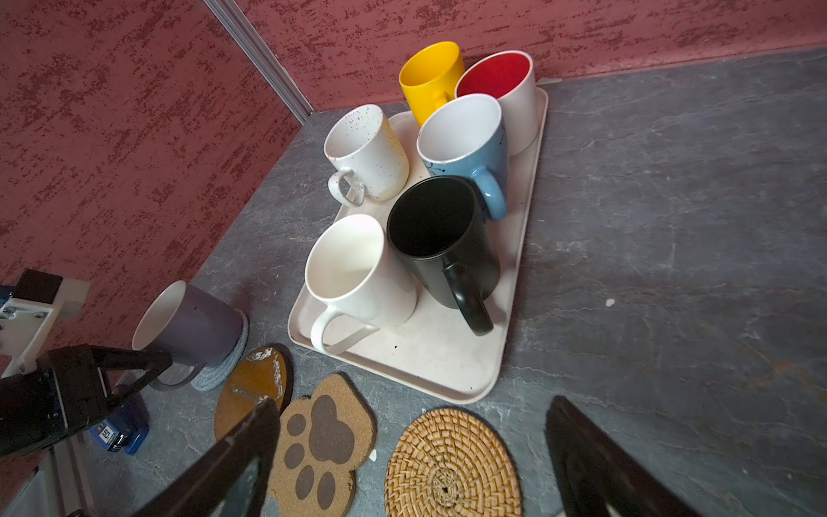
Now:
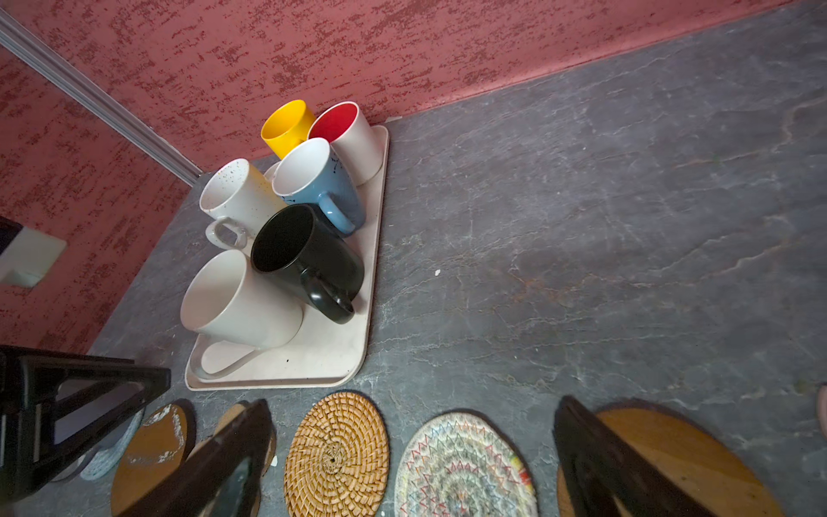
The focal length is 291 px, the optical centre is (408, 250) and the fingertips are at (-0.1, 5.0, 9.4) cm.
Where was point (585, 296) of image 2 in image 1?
out of view
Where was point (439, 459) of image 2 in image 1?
out of view
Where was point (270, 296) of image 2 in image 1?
[397, 278]
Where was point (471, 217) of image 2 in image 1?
[673, 240]
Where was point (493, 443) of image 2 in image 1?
out of view
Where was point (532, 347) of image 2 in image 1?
[780, 469]
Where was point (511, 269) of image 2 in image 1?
[744, 335]
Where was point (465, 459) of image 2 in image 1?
out of view
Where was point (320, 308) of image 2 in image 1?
[463, 312]
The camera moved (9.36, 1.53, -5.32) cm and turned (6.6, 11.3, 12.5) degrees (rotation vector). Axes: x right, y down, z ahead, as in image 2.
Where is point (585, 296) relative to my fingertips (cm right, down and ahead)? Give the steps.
Same point in image 1: out of view, so can't triangulate
Depth ≈ 24.9 cm
Right of the camera ≈ 15.2 cm
Down from the camera ≈ 3.6 cm
From the fingertips = (right, down, depth) − fingertips = (15.2, 3.6, 24.9) − (-0.1, 5.0, 9.4) = (15.3, -1.4, 15.5) cm
Would the fingertips close on that exact spot? no
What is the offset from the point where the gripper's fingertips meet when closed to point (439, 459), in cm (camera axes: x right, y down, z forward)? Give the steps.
Same point in image 1: out of view, so can't triangulate
Depth ≈ 22.8 cm
Right of the camera ≈ 2.4 cm
Down from the camera ≈ 15.4 cm
From the fingertips = (right, down, depth) − fingertips = (2.4, 15.4, 22.8) − (-0.1, 5.0, 9.4) = (2.5, 10.4, 13.4) cm
Would the fingertips close on that exact spot? no
